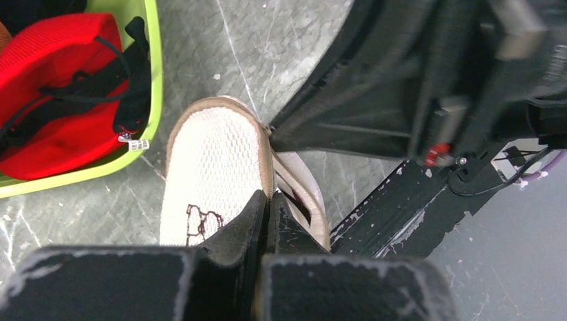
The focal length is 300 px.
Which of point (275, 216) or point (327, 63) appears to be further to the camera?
point (327, 63)

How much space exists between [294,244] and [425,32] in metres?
0.078

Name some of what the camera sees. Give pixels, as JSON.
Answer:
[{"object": "red garment", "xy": [54, 98]}]

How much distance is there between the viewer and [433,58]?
100 mm

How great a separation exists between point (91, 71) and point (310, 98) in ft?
0.803

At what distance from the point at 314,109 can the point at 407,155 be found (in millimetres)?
57

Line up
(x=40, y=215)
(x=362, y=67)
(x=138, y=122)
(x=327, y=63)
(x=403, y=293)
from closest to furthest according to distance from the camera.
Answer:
1. (x=403, y=293)
2. (x=362, y=67)
3. (x=327, y=63)
4. (x=138, y=122)
5. (x=40, y=215)

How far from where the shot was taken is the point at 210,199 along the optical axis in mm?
176

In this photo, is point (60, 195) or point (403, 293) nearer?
point (403, 293)

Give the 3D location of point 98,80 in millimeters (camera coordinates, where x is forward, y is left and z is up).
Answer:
(274, 171, 74)

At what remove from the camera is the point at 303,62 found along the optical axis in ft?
1.138

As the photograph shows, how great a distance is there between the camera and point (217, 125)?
180 mm

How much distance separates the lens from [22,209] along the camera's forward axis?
295 millimetres

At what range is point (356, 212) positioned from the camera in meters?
0.364

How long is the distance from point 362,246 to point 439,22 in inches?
12.52

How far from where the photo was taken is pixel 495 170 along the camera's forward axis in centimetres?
39.6

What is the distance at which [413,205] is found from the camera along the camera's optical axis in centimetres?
37.7

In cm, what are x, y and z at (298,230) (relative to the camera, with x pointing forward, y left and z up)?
(9.3, -0.5, -2.2)
